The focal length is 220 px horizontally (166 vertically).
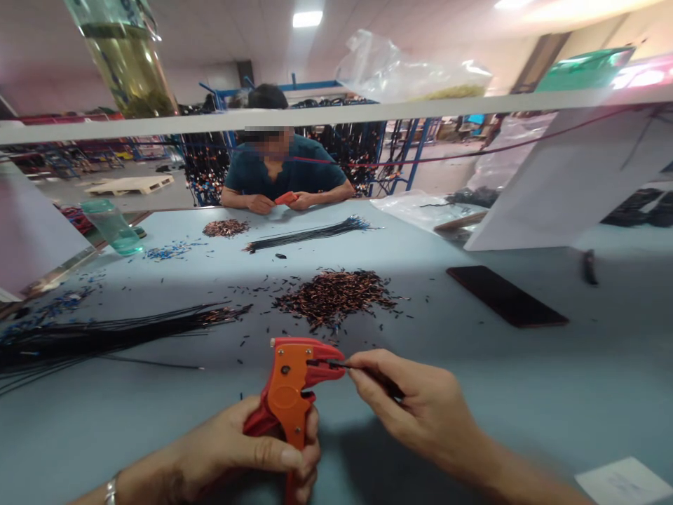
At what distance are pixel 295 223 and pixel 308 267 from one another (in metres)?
0.28

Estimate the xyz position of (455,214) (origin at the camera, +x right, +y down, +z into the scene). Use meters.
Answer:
(0.329, -0.144, 0.749)

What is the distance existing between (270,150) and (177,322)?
0.76 metres

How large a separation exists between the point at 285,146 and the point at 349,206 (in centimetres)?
35.8

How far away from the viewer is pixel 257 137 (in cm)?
69.8

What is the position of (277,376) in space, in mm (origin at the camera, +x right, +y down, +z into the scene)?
(-53, 149, 191)

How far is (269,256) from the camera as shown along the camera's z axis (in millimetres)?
519

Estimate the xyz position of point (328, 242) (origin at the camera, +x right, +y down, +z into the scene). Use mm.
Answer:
(-26, -37, 605)

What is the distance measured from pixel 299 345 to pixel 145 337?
0.906 ft

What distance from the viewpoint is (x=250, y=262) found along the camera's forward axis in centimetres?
49.7

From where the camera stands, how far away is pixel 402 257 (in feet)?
1.85

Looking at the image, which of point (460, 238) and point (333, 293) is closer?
point (333, 293)

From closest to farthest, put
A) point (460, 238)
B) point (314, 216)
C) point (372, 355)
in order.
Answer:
point (372, 355)
point (460, 238)
point (314, 216)

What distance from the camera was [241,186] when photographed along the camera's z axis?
2.801ft

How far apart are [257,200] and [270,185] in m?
0.24

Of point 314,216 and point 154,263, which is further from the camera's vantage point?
point 314,216

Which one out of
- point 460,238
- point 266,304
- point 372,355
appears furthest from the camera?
point 460,238

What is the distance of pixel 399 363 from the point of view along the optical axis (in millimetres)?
202

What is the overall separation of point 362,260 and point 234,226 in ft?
1.37

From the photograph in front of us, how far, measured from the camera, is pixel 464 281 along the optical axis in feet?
1.62

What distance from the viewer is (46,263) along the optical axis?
355 mm

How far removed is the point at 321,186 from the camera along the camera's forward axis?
88.8cm
